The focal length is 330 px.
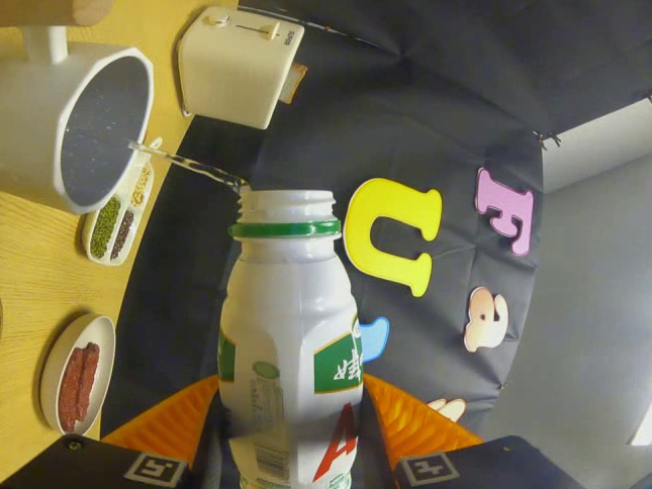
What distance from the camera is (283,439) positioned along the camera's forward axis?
3.77 inches

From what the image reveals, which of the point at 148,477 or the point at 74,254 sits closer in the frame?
the point at 148,477

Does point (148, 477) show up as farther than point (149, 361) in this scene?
No

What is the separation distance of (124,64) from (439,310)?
0.869 m

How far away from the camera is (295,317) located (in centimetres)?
9.6

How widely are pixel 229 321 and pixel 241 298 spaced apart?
0.011 metres

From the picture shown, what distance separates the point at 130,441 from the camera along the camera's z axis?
0.239 feet

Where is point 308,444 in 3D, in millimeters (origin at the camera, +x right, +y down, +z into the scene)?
(-4, 81, 97)

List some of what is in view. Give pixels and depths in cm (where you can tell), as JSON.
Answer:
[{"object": "cream-white box-like appliance", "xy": [239, 68], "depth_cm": 35.3}, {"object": "thin clear stream", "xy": [188, 164]}, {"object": "narrow white tray", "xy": [117, 219], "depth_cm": 34.2}, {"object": "white cup", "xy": [36, 123], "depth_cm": 6.6}, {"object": "white oval dish", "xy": [77, 373], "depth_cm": 28.4}, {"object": "white bottle", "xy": [289, 346], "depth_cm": 9.4}]

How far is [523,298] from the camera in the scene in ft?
3.047

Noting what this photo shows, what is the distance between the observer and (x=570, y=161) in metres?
1.079

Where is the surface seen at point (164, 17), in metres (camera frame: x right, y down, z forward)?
(-0.169, -0.291, 0.247)

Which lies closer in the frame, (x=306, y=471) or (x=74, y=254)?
(x=306, y=471)

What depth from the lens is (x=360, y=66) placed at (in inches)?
30.29

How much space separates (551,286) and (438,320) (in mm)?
770

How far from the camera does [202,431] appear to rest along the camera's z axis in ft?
0.288

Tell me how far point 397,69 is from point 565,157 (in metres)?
0.850

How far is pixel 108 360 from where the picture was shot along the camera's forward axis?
1.271 ft
